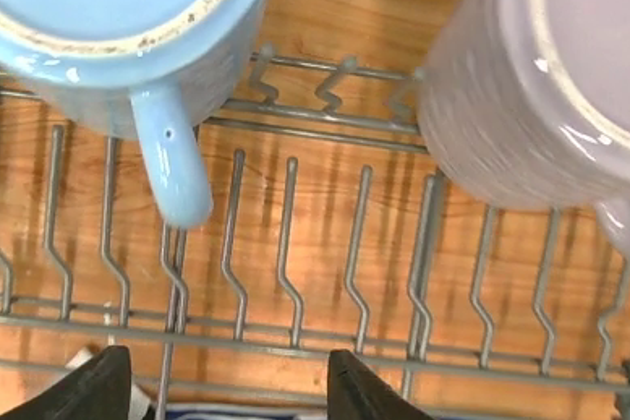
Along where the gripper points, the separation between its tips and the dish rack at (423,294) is 0.099 metres.
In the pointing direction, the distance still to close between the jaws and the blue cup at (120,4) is 0.085 metres.
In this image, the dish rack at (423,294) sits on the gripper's right.
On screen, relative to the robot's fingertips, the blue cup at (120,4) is higher.
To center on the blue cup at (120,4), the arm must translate left.
